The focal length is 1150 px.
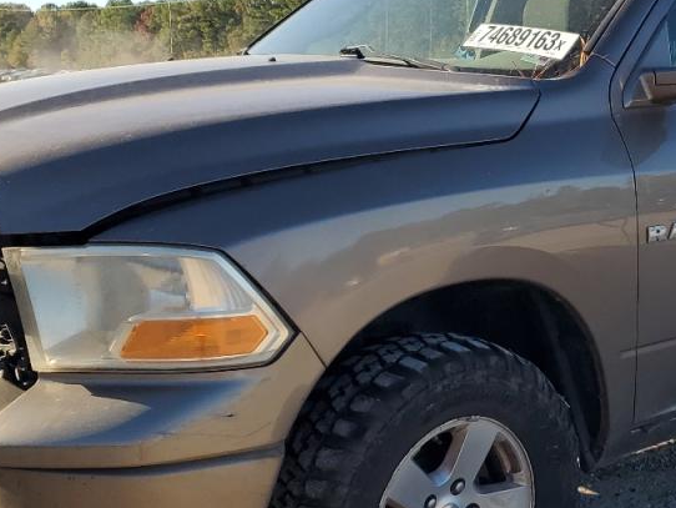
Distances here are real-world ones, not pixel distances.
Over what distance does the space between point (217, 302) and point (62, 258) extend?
308 mm

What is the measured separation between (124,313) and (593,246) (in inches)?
47.9

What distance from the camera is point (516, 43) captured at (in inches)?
129

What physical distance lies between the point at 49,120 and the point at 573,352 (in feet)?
4.76

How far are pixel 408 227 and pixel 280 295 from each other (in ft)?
1.17

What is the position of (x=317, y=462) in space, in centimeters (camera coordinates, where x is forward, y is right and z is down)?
(252, -4, 45)

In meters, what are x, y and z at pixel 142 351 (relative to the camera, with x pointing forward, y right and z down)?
(2.38, -0.38, 0.19)

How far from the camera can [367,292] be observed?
8.40 feet

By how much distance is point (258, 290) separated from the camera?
94.7 inches

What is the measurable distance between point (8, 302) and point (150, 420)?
40 centimetres

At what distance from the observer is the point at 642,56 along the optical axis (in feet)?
10.3

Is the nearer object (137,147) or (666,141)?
(137,147)

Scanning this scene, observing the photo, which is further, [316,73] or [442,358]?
[316,73]

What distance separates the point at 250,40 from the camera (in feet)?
15.6

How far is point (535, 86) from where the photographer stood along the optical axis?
9.87 feet

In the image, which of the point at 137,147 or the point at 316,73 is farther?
the point at 316,73

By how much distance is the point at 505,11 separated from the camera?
3525mm

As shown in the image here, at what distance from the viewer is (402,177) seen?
2.65 m

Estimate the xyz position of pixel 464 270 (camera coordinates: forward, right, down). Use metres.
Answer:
(2.72, 0.30, 0.04)

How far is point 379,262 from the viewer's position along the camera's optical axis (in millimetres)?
2568

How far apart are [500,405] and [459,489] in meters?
0.23
